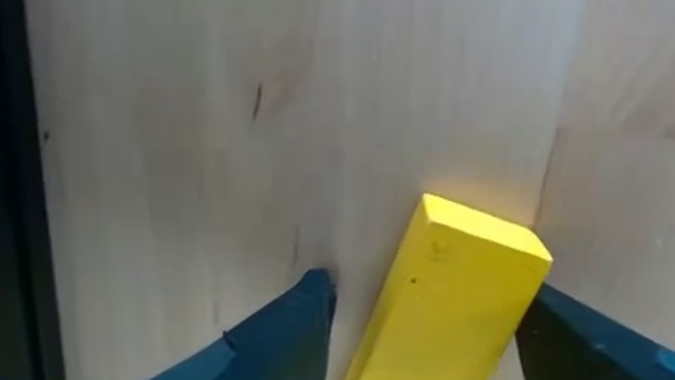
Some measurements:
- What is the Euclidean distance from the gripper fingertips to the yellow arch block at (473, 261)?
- Around 2.6cm
